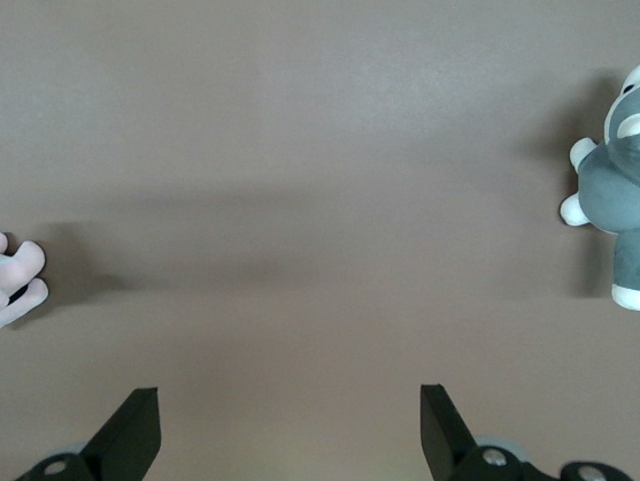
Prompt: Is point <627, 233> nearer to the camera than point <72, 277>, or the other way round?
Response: point <627, 233>

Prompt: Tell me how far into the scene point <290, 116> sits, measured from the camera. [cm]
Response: 56.8 centimetres

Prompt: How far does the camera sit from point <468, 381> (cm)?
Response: 64.6 centimetres

